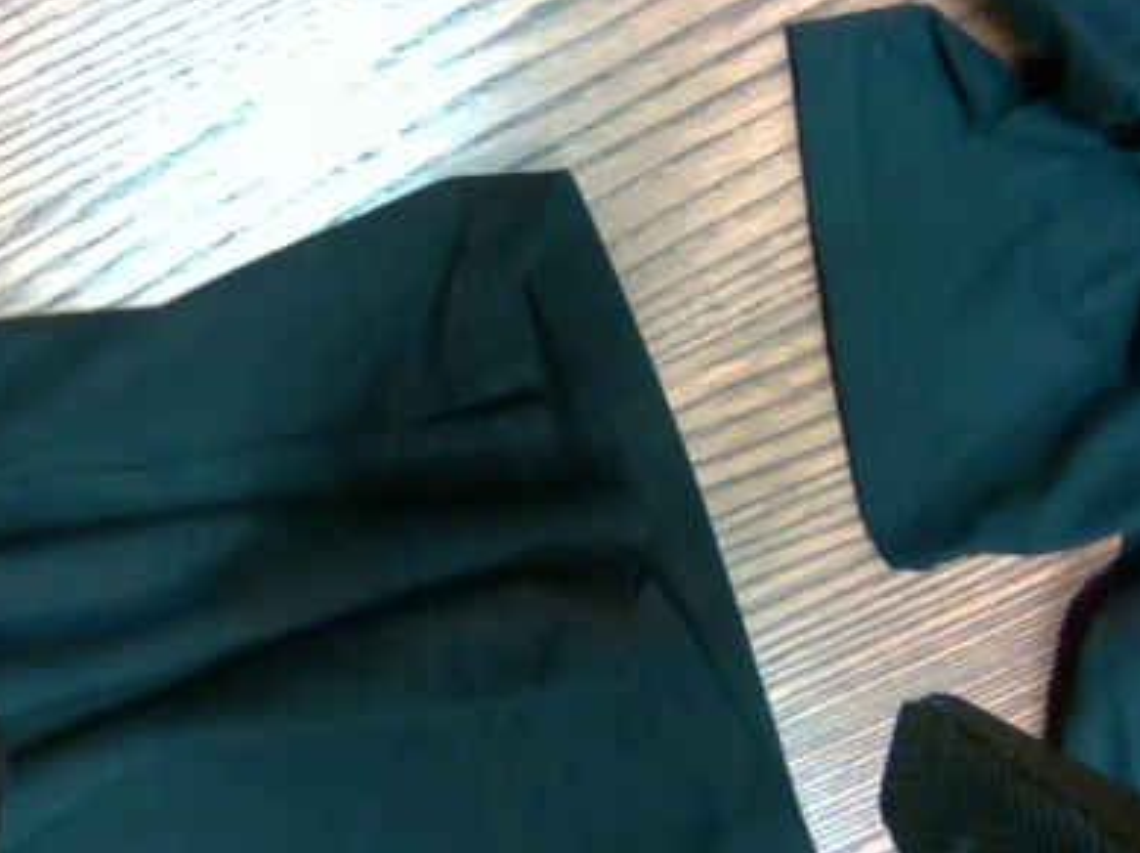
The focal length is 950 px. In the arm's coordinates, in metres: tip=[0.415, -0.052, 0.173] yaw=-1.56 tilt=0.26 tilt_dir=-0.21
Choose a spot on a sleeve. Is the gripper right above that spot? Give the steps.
Sleeve: pixel (1009, 227)
Where the gripper would land: (409, 408)
Gap right in the image ~ 0.169 m
Gap up in the image ~ 0.052 m
Image right, in the arm's axes = (cos(yaw), sin(yaw)) = (cos(-1.56), sin(-1.56)) = (0.011, -1.000)
Image up, in the arm's axes = (-sin(yaw), cos(yaw)) = (1.000, 0.011)
Move = gap right * image right + gap up * image up = 0.169 * (0.011, -1.000) + 0.052 * (1.000, 0.011) = (0.054, -0.168) m
New position = tip + move = (0.415, -0.052) + (0.054, -0.168) = (0.469, -0.220) m
Distance to move = sqrt(0.054**2 + (-0.168)**2) = 0.176 m
Lined up (within 0.02 m)? 0.176 >= 0.02, so no
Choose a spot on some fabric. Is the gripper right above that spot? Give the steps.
Fabric: pixel (279, 520)
Where the gripper would land: (409, 408)
Gap right in the image ~ -0.037 m
Gap up in the image ~ -0.033 m
Image right, in the arm's axes = (cos(yaw), sin(yaw)) = (cos(-1.56), sin(-1.56)) = (0.011, -1.000)
Image up, in the arm's axes = (-sin(yaw), cos(yaw)) = (1.000, 0.011)
Move = gap right * image right + gap up * image up = -0.037 * (0.011, -1.000) + (-0.033) * (1.000, 0.011) = (-0.033, 0.037) m
New position = tip + move = (0.415, -0.052) + (-0.033, 0.037) = (0.382, -0.015) m
Distance to move = sqrt((-0.033)**2 + 0.037**2) = 0.050 m
Lined up (within 0.02 m)? 0.050 >= 0.02, so no
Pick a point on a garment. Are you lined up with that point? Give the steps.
Garment: pixel (1100, 212)
Where the gripper would land: (409, 408)
Gap right in the image ~ 0.194 m
Gap up in the image ~ 0.056 m
Image right, in the arm's axes = (cos(yaw), sin(yaw)) = (cos(-1.56), sin(-1.56)) = (0.011, -1.000)
Image up, in the arm's axes = (-sin(yaw), cos(yaw)) = (1.000, 0.011)
Move = gap right * image right + gap up * image up = 0.194 * (0.011, -1.000) + 0.056 * (1.000, 0.011) = (0.058, -0.193) m
New position = tip + move = (0.415, -0.052) + (0.058, -0.193) = (0.473, -0.245) m
Distance to move = sqrt(0.058**2 + (-0.193)**2) = 0.202 m
Lined up (within 0.02 m)? 0.202 >= 0.02, so no
